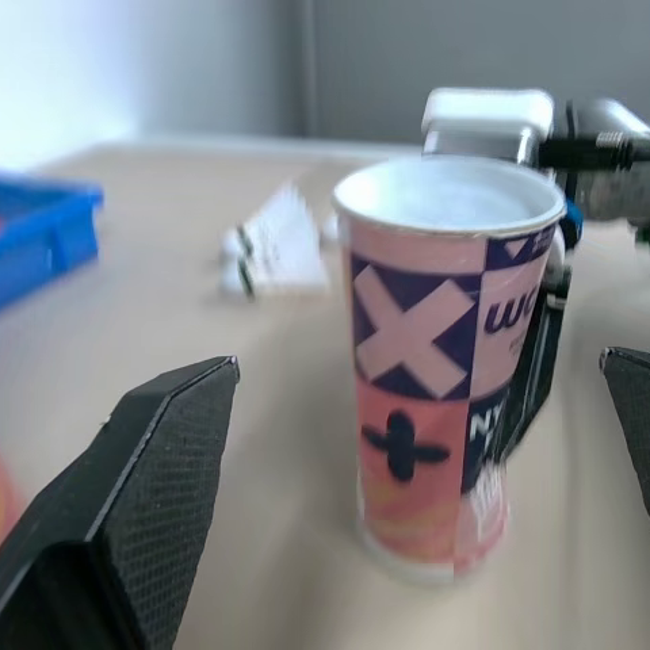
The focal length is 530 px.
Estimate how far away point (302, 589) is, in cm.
20.8
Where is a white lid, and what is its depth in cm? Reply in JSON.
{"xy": [452, 195], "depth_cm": 16.2}
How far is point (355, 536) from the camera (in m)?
0.23
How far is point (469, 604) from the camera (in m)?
0.20
